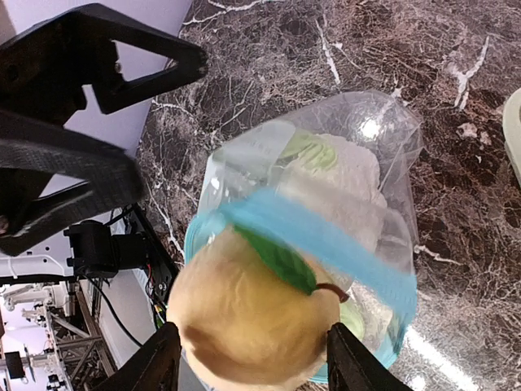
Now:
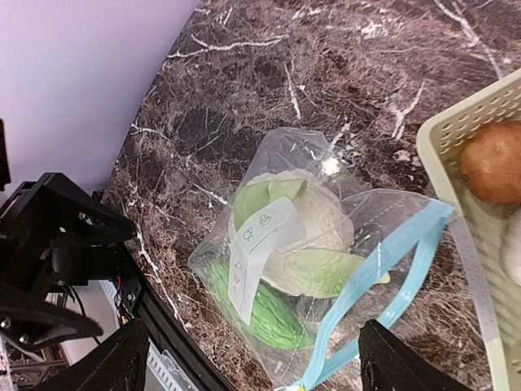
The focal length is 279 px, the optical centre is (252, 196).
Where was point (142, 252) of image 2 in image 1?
[171, 238]
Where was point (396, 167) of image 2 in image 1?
[461, 145]
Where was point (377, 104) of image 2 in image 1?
[433, 64]
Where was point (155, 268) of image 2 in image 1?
[185, 256]
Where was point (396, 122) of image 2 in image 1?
[458, 87]
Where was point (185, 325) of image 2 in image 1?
hidden
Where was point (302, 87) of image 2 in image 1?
[339, 45]
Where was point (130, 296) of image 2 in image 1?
[161, 286]
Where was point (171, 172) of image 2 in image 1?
[196, 150]
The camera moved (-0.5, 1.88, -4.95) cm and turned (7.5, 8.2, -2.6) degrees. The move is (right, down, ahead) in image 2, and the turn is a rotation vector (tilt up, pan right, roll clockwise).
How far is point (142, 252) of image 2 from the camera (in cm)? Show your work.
In image 1: (171, 238)
Lens distortion: too large to triangulate
Estimated depth ≈ 43.8 cm
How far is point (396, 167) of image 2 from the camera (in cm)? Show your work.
In image 1: (461, 145)
Lens distortion: too large to triangulate
Estimated depth ≈ 23.7 cm
